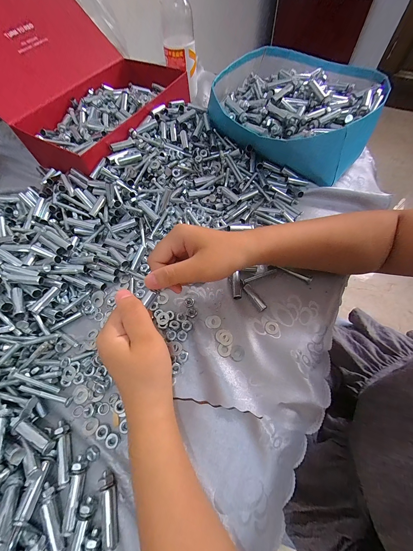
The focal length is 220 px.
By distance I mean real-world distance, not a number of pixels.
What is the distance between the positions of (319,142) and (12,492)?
53.6cm

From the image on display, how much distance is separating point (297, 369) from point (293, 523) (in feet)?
0.871

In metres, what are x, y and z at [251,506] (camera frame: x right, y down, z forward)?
(0.041, 0.215, 0.200)

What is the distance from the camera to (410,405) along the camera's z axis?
0.239 meters

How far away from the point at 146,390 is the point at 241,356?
0.122 m

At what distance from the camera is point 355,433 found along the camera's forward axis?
28.8cm

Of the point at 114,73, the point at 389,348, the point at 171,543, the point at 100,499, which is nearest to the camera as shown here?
the point at 171,543

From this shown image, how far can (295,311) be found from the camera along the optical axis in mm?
282

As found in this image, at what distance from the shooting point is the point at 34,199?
1.200ft

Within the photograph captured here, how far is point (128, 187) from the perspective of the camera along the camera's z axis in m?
0.358

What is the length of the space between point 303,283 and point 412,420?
0.182 m

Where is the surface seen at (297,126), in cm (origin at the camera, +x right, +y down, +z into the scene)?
(14.2, -23.1, 33.6)

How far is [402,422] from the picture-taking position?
0.792 ft

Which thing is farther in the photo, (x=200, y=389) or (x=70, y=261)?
(x=70, y=261)

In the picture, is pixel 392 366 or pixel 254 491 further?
pixel 392 366

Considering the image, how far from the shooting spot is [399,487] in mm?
218

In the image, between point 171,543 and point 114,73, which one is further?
point 114,73

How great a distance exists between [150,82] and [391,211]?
1.787 ft

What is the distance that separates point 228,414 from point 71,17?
2.570 ft

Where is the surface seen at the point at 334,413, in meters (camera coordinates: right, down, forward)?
(0.210, 0.225, 0.353)

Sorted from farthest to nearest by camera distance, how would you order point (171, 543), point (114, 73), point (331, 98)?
point (114, 73)
point (331, 98)
point (171, 543)

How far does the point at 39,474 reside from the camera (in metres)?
0.208

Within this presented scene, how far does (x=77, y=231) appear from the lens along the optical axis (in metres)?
0.334
